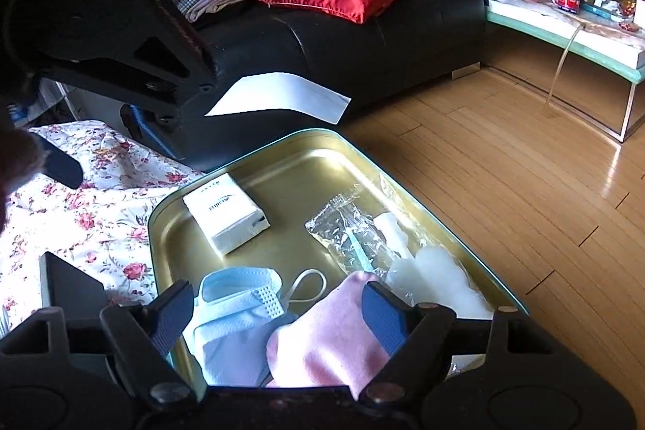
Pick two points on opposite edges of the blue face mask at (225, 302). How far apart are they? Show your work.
Actual span ~ 5.3 cm
Edges: (200, 285), (272, 333)
Span in the image = sqrt((272 - 200)**2 + (333 - 285)**2) = 87 px
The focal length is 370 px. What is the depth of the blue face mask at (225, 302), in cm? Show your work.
Distance from the camera = focal length * actual span / span in the image = 370 * 5.3 / 87 = 22.5 cm
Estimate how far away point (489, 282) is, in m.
0.19
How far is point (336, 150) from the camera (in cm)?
35.4
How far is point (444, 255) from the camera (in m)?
0.22
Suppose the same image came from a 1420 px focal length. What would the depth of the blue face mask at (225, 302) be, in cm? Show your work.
Distance from the camera = focal length * actual span / span in the image = 1420 * 5.3 / 87 = 86.5 cm
